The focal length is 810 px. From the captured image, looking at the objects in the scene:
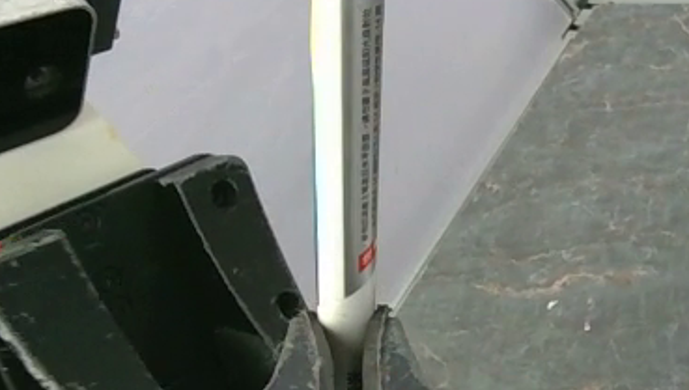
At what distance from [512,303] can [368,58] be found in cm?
65.2

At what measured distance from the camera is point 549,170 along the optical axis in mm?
789

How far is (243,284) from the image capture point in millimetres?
196

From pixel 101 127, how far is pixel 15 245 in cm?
4.1

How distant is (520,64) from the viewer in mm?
941

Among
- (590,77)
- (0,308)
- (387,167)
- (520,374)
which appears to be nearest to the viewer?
(0,308)

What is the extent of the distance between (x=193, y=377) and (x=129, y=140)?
60.5cm

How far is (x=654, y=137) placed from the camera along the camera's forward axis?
0.710 meters

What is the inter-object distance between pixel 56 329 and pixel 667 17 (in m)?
0.746

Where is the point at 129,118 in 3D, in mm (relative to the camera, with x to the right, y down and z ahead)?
(-200, -70, 765)

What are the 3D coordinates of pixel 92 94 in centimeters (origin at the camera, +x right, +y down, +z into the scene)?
(-22.8, -9.0, 74.4)

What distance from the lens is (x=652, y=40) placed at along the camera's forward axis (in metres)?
0.781

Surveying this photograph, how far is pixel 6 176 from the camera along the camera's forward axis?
19.2 cm

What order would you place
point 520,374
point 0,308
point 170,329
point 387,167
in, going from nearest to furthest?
point 0,308 → point 170,329 → point 520,374 → point 387,167

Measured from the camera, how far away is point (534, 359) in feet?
2.199

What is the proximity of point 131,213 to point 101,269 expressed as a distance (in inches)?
0.61

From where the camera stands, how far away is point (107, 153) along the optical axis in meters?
0.206

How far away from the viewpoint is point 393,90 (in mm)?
879

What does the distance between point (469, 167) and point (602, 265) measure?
24.6cm

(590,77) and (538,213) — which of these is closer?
(538,213)

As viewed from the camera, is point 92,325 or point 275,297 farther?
point 275,297

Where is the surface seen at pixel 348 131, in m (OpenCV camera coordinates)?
(0.001, -0.008, 0.108)

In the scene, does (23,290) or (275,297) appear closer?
(23,290)
